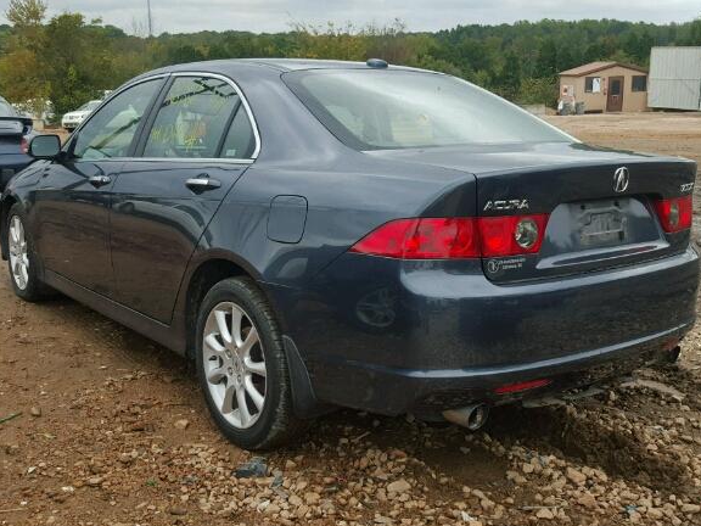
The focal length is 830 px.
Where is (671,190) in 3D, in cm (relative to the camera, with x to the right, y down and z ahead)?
(129, -29, 332)

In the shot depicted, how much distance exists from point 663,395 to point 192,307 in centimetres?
234

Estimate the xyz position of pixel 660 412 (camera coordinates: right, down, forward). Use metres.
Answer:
(1.46, 0.70, 3.91)

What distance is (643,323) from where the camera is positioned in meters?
3.18

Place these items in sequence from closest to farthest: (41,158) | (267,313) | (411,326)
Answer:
(411,326) → (267,313) → (41,158)

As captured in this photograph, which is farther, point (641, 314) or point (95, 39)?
point (95, 39)

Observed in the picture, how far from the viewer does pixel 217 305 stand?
140 inches

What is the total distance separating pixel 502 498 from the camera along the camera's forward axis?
10.2ft

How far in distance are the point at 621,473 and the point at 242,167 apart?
2.00 metres

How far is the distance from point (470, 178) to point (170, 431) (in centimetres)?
189

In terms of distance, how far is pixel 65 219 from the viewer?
4931mm

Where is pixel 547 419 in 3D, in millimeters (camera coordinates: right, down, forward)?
(881, 701, 3713)

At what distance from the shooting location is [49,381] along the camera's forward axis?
4.38 metres

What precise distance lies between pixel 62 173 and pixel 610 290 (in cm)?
346

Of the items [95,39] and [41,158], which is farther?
[95,39]

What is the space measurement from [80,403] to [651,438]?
8.77 ft

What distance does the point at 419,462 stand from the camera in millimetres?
3385

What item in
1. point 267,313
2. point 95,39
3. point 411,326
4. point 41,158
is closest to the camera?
point 411,326

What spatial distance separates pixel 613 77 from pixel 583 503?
74546 mm

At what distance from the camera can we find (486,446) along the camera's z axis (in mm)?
3525

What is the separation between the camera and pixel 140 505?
310 centimetres

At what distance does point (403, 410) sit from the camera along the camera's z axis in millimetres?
2867
